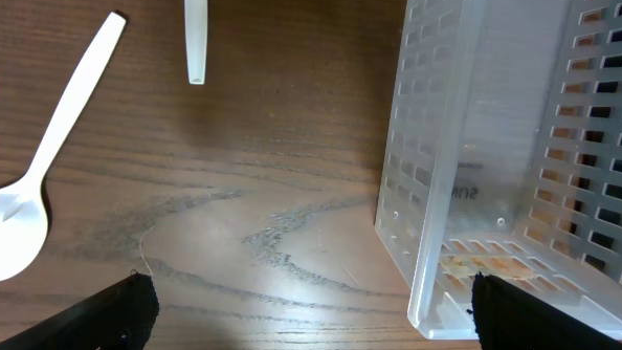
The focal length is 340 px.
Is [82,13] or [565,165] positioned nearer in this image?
[82,13]

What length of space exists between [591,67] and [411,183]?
5.40 inches

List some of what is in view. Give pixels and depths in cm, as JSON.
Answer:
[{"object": "white spoon", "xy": [20, 211], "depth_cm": 18.4}]

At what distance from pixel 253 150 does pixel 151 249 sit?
86 millimetres

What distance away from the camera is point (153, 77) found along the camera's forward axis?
0.604 feet

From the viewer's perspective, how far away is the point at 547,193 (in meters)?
0.219

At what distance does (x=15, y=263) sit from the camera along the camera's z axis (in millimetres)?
191

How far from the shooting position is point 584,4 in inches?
7.82

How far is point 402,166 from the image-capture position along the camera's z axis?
0.571ft

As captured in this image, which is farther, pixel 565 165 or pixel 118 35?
pixel 565 165

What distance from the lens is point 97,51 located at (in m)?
0.176

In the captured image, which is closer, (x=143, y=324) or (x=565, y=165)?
(x=143, y=324)

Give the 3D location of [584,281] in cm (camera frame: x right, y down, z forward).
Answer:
(15.2, 5.9, 18.7)

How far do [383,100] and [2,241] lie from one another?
0.756 ft

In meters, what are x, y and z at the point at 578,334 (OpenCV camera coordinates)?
(0.048, 0.029, 0.061)

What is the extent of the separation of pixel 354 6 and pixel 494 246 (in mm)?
176

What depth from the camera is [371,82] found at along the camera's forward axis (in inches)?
7.96

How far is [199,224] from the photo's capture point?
0.205 metres
